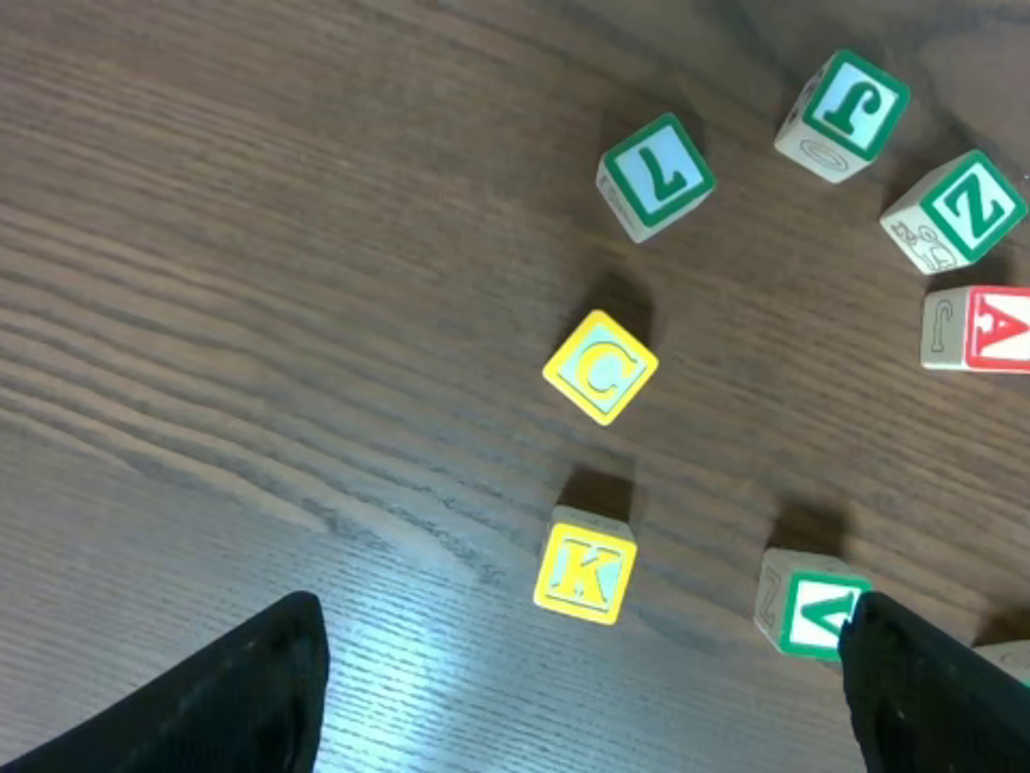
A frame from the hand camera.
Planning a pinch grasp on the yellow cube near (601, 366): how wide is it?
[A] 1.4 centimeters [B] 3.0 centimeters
[B]
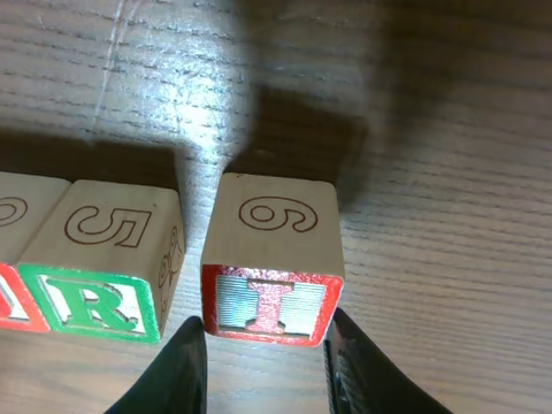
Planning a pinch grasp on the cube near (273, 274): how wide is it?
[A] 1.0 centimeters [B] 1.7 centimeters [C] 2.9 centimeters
[C]
